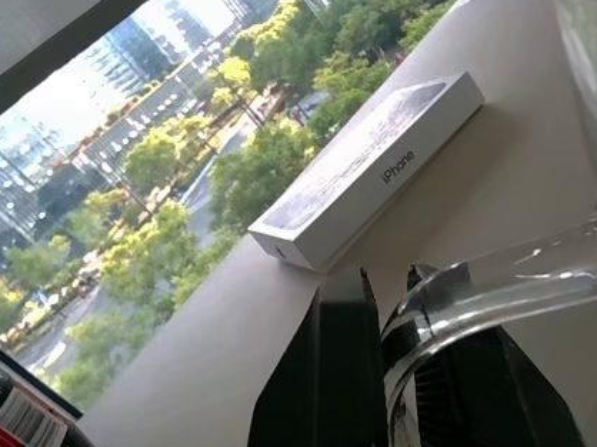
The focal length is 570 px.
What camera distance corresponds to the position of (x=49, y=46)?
62.3 centimetres

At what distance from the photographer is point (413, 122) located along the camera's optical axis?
33.6 cm

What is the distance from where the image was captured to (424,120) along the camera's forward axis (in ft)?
1.105

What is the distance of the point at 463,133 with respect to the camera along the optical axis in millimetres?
339

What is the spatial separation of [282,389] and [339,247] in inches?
10.13

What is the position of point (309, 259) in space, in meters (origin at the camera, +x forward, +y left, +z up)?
(0.328, -0.007, -0.020)

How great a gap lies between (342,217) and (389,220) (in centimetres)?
2.6

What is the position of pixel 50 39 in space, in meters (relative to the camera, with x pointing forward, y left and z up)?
(0.622, 0.258, 0.193)

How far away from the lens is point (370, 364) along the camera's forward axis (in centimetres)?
6.8

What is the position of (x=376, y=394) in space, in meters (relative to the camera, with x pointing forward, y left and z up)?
(0.065, -0.009, -0.019)

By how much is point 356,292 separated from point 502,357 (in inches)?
0.81

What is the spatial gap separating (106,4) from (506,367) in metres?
0.679

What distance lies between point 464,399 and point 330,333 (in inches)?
0.70

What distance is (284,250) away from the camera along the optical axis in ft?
1.166

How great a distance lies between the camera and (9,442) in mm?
197

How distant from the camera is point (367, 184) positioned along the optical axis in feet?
1.067

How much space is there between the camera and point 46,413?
0.211 m
